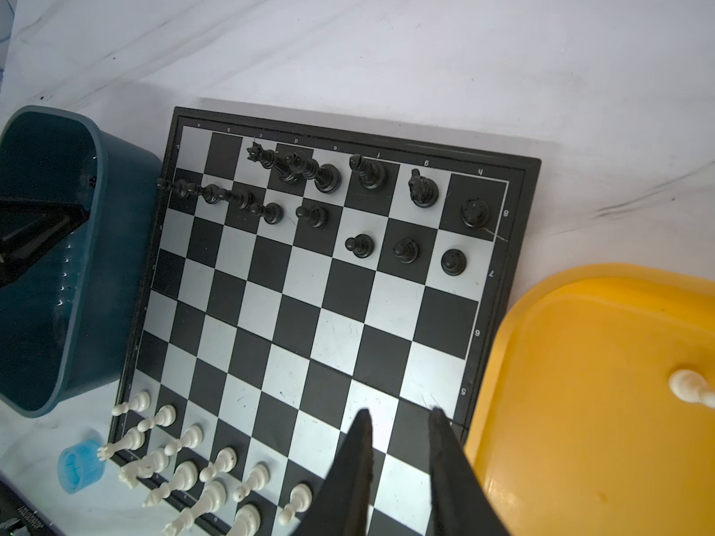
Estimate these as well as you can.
If this photo were cropped to just its right half, would most of the yellow bin at (x=594, y=455) survive the crop?
yes
If the white pawn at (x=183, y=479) were pushed directly toward the centre of the photo, which way would it move in the image, left or right?
right
